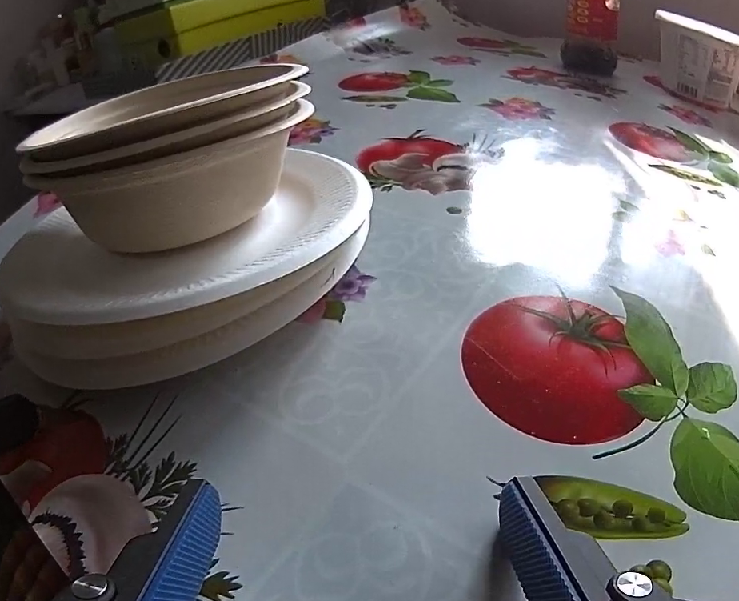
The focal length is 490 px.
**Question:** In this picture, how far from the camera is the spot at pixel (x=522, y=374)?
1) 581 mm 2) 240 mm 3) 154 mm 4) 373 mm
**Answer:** 3) 154 mm

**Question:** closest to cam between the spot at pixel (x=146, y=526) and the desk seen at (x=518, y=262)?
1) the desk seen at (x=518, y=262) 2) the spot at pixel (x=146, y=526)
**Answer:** 2) the spot at pixel (x=146, y=526)

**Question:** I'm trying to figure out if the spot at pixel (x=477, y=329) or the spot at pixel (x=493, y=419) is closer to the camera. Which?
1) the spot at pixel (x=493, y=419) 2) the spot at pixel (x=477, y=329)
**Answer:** 1) the spot at pixel (x=493, y=419)

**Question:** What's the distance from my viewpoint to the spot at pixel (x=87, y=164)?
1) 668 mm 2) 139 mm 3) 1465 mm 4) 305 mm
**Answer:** 2) 139 mm

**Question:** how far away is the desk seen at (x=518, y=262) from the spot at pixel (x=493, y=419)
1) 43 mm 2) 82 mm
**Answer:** 2) 82 mm

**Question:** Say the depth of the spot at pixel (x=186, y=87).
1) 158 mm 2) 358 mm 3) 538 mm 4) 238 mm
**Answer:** 4) 238 mm

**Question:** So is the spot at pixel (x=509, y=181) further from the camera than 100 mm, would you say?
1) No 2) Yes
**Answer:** 2) Yes

